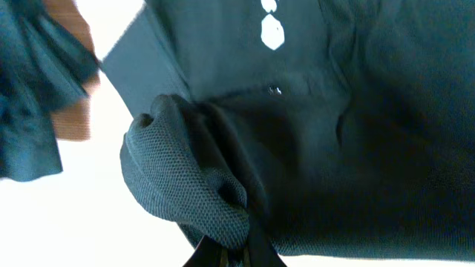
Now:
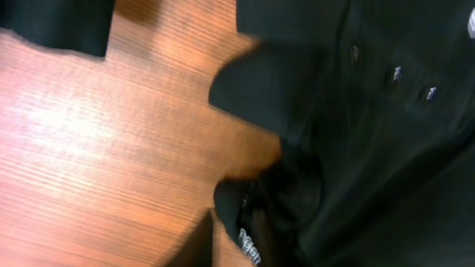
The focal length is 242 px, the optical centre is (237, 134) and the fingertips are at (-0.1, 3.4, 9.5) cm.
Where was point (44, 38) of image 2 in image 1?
[28, 177]
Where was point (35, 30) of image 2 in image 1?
[23, 175]
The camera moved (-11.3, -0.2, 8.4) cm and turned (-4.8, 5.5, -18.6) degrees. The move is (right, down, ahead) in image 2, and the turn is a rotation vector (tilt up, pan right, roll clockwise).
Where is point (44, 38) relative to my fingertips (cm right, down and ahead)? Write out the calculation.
In image 1: (28, 177)
Lens distortion: too large to triangulate
Depth by eye ≈ 10.1 cm
Right of the camera = (x - centre x) × depth / focal length = (44 - 237) × 10.1 / 242 = -8.1 cm
Down from the camera = (y - centre y) × depth / focal length = (38 - 134) × 10.1 / 242 = -4.0 cm
Offset = (right, down, depth) - fingertips = (-8.1, -4.0, 10.1) - (-0.1, 3.4, 9.5) = (-8.0, -7.4, 0.6) cm
Would the fingertips close on that exact spot? no
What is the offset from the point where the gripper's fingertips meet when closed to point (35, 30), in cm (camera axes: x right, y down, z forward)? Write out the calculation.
In image 1: (23, 175)
Lens distortion: too large to triangulate
Depth by eye ≈ 9.9 cm
Right of the camera = (x - centre x) × depth / focal length = (35 - 237) × 9.9 / 242 = -8.3 cm
Down from the camera = (y - centre y) × depth / focal length = (30 - 134) × 9.9 / 242 = -4.3 cm
Offset = (right, down, depth) - fingertips = (-8.3, -4.3, 9.9) - (-0.1, 3.4, 9.5) = (-8.2, -7.7, 0.4) cm
Would the fingertips close on that exact spot? no
